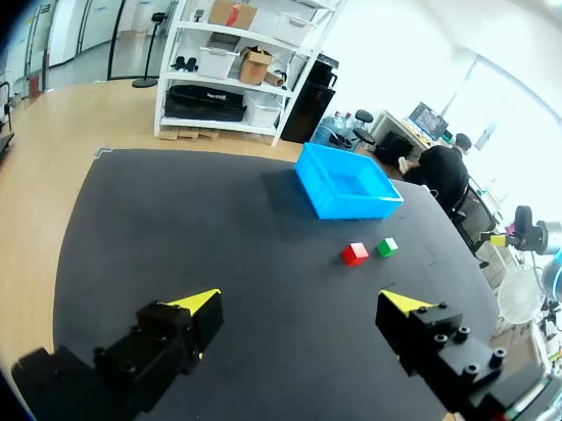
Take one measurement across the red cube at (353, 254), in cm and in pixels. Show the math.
Actual size ≈ 4.3 cm
Edges: (343, 260), (365, 249)
Size in pixels = √((365 − 343)² + (260 − 249)²) = 25 px
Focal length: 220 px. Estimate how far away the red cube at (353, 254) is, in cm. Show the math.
Distance from the camera = focal length × actual size / size in pixels = 220 × 4.3 / 25 = 37.8 cm
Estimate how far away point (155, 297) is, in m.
0.203
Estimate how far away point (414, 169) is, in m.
1.915
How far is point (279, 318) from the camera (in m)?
0.257
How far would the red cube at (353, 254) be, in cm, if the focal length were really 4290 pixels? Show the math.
Distance from the camera = focal length × actual size / size in pixels = 4290 × 4.3 / 25 = 737.9 cm
